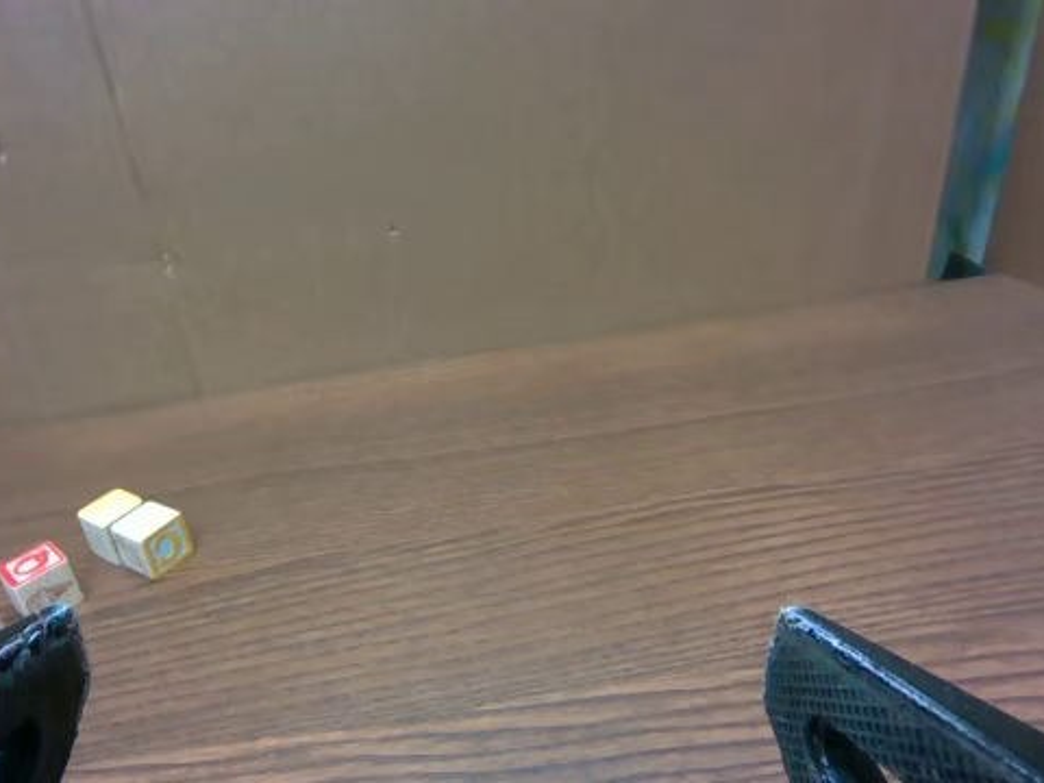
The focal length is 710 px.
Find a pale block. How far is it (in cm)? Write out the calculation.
Pixel: (151, 531)
Edges: (123, 558), (183, 520)
Size in pixels = sqrt((183 - 123)**2 + (558 - 520)**2) = 71 px
Actual size ~ 4.1 cm
Depth = focal length * actual size / size in pixels = 710 * 4.1 / 71 = 41.0 cm
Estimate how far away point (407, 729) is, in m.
0.295
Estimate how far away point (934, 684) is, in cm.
7.0
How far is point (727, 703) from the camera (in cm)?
28.3
